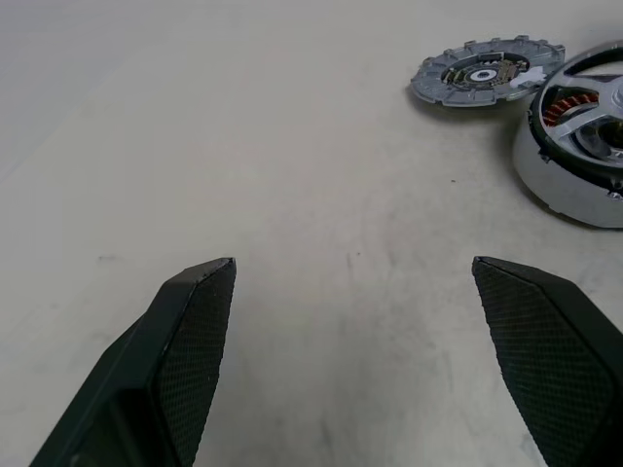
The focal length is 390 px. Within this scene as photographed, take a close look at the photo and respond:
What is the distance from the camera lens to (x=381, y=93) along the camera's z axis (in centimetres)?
27.3

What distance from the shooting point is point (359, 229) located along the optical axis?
21.3cm

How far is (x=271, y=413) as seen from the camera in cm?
16.1

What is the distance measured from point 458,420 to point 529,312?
9.8 cm

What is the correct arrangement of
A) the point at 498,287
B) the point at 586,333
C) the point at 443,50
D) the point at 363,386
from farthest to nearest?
the point at 443,50
the point at 363,386
the point at 498,287
the point at 586,333

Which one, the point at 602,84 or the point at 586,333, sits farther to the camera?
the point at 602,84

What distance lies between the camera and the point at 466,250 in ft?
0.650

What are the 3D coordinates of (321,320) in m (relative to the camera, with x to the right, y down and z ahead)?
(0.005, 0.041, 0.185)

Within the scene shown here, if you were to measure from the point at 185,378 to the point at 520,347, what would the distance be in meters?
0.068

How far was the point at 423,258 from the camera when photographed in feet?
0.652

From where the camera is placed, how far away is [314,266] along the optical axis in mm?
203

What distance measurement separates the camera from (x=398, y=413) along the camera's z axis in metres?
0.159

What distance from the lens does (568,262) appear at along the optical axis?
0.185 meters

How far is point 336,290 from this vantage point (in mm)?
194

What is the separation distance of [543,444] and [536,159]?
6.18 inches

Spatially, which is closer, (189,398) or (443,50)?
(189,398)

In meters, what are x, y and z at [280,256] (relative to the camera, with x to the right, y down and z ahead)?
(-0.017, 0.011, 0.208)

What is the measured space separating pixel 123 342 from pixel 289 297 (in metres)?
0.131

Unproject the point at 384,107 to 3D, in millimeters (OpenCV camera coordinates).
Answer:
(49, -88, 265)

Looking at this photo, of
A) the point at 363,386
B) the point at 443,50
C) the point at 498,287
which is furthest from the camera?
the point at 443,50

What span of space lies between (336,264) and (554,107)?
5.58 inches

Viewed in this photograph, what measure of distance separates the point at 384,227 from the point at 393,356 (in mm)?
71

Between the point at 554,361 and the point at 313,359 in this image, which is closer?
the point at 554,361
